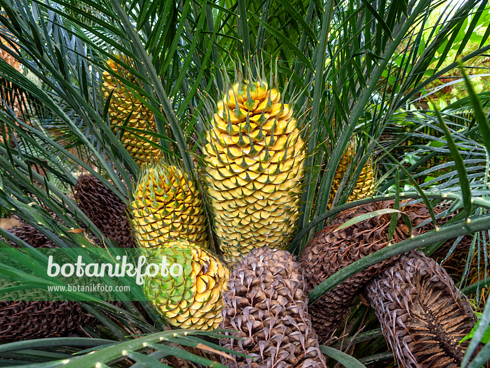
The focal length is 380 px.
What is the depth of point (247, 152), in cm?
69.9
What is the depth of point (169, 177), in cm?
82.4
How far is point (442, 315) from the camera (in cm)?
67.5
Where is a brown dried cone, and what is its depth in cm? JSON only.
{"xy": [348, 252], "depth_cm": 76.0}
